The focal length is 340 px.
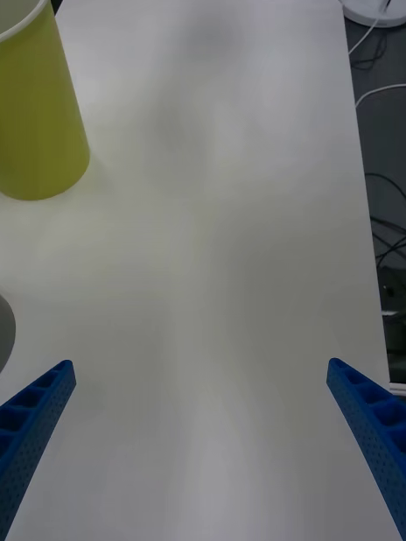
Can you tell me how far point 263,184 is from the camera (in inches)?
20.68

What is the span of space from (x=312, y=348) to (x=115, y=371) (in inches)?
9.36

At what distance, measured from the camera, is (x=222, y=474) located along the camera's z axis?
35.9 cm

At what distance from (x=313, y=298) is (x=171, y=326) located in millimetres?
186

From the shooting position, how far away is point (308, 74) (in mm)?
639

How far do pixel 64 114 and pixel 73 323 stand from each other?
0.864ft

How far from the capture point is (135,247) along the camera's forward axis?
0.48m

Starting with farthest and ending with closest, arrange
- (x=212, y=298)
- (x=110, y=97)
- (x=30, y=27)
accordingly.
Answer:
(x=110, y=97) > (x=212, y=298) > (x=30, y=27)

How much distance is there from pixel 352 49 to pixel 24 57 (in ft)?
6.70

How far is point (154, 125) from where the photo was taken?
1.899 ft

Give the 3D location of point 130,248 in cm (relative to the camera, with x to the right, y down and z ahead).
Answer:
(-10.0, -3.1, 47.6)

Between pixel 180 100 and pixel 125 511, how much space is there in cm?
60.6

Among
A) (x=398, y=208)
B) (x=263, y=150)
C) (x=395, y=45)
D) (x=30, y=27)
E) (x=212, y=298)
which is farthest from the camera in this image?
(x=395, y=45)

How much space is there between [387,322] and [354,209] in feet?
1.32

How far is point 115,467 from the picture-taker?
1.184 feet

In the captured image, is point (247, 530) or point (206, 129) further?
point (206, 129)

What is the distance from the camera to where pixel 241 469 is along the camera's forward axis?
1.182 feet

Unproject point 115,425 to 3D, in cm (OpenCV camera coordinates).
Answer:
(-9.7, 17.1, 37.9)

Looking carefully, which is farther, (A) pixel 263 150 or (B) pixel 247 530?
(A) pixel 263 150

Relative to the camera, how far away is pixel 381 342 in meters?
0.42

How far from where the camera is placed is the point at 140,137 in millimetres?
566

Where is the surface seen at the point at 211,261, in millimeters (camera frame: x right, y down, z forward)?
(11, -13, 468)

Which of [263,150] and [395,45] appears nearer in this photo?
[263,150]
